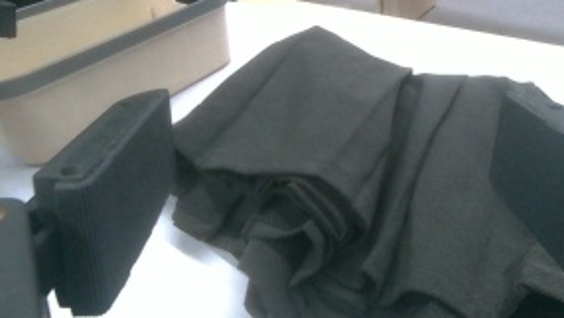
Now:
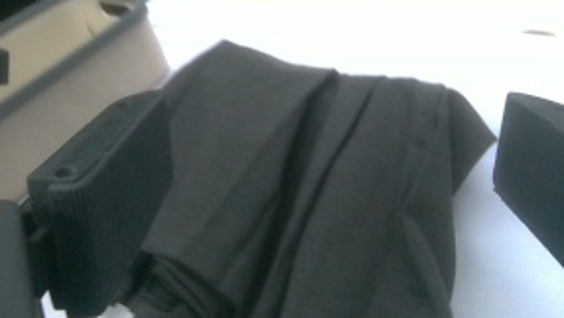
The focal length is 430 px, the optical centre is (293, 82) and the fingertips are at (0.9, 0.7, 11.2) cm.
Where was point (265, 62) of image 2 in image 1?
[357, 48]
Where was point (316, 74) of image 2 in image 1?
[400, 69]
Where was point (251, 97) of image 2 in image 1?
[352, 71]
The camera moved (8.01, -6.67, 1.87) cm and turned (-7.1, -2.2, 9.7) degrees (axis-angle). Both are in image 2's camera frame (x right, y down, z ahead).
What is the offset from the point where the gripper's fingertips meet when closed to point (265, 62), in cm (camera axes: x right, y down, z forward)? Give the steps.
Match in image 1: (357, 48)
Lens distortion: small
Corrected for the turn = (357, 48) rotated by (7.1, 2.2, -9.7) degrees = (364, -19)
Parallax in x = 364 - 265 = 99 px
Pixels from centre = 364 - 293 = 71 px
Depth = (focal length * move right - pixels from centre * move ahead) / parallax = (430 * 8.01 - 71 * 1.87) / 99 = (3444.3 - 132.77) / 99 = 3311.53 / 99 = 33.4 cm
Right of the camera = (x - centre x) * depth / focal length = (265 - 293) * 33.4 / 430 = -2.2 cm
Down from the camera = (y - centre y) * depth / focal length = (62 - 82) * 33.4 / 430 = -1.6 cm
From the fingertips = (right, down, depth) - fingertips = (-2.2, -1.6, 33.4) - (0.9, 0.7, 11.2) = (-3.1, -2.3, 22.2) cm
Between the fingers? no
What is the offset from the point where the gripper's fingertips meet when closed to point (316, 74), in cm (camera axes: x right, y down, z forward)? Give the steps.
Match in image 1: (400, 69)
Lens distortion: small
Corrected for the turn = (400, 69) rotated by (7.1, 2.2, -9.7) degrees = (411, -5)
Parallax in x = 411 - 316 = 95 px
Pixels from centre = 411 - 293 = 118 px
Depth = (focal length * move right - pixels from centre * move ahead) / parallax = (430 * 8.01 - 118 * 1.87) / 95 = (3444.3 - 220.66) / 95 = 3223.64 / 95 = 33.9 cm
Right of the camera = (x - centre x) * depth / focal length = (316 - 293) * 33.9 / 430 = 1.8 cm
Down from the camera = (y - centre y) * depth / focal length = (74 - 82) * 33.9 / 430 = -0.6 cm
From the fingertips = (right, down, depth) - fingertips = (1.8, -0.6, 33.9) - (0.9, 0.7, 11.2) = (0.9, -1.3, 22.7) cm
Between the fingers? no
